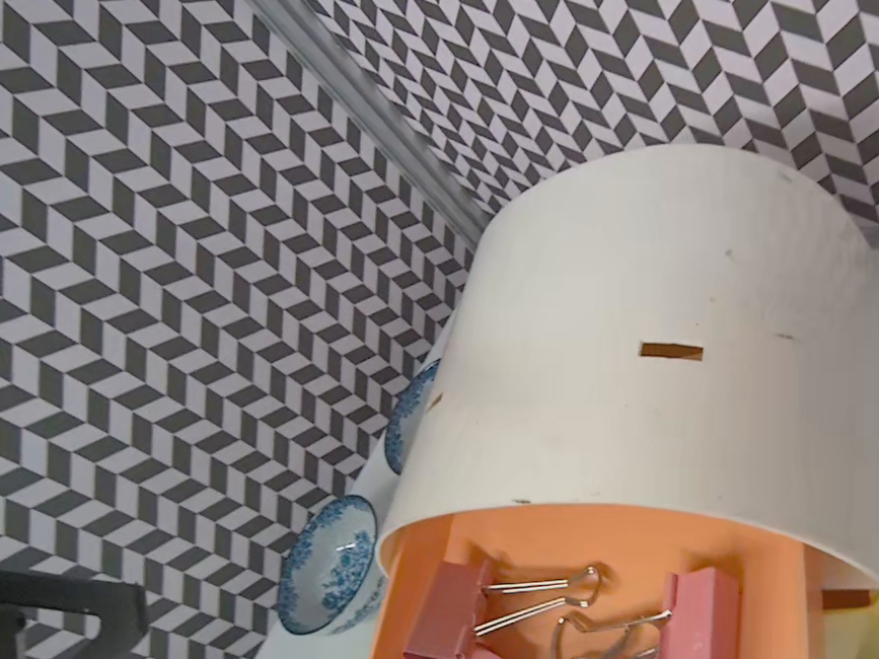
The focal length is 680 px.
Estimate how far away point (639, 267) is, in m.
0.258
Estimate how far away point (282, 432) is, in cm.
71.8
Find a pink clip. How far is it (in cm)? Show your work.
Position in the image: (705, 599)
Edge pixels: (660, 631), (737, 635)
Size in the image = √((737 − 660)² + (635 − 631)²) = 77 px
Physical size ≈ 2.5 cm
Distance = focal length × physical size / size in the image = 680 × 2.5 / 77 = 22.1 cm
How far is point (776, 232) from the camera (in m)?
0.271
